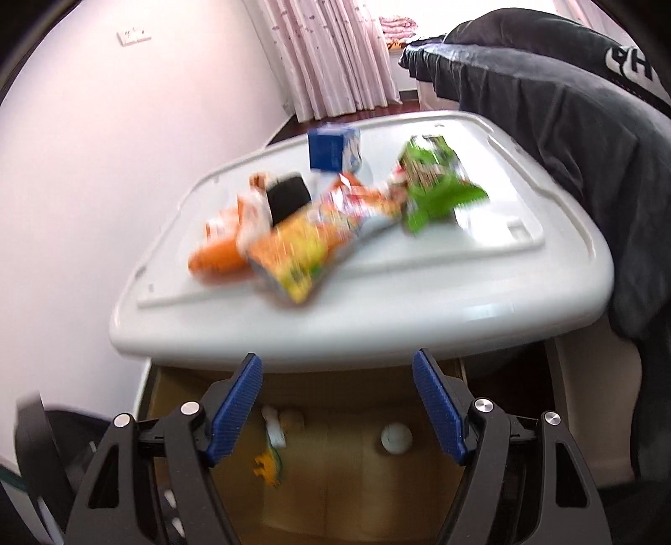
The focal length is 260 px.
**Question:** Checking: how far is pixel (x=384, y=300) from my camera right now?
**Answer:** About 187 millimetres.

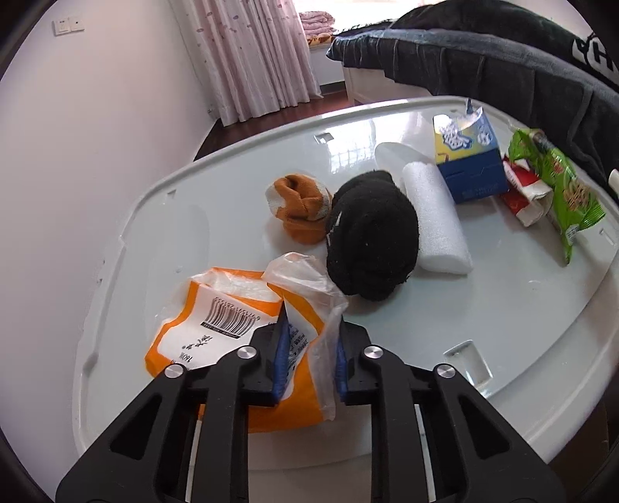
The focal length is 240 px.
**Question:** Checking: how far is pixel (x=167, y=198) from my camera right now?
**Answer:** About 287 millimetres.

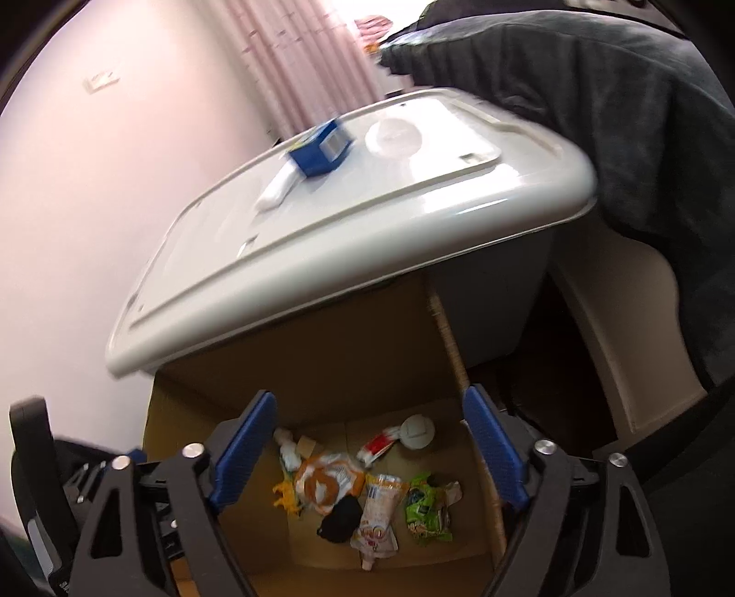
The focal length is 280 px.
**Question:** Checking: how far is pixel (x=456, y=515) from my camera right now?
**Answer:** About 335 millimetres.

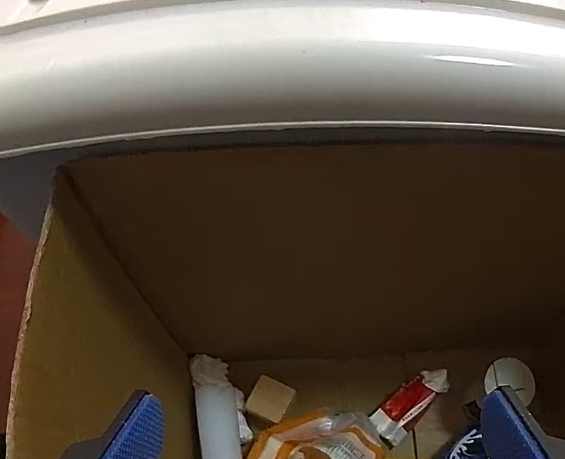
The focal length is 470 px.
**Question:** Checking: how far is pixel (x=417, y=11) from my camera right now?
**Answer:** About 182 millimetres.

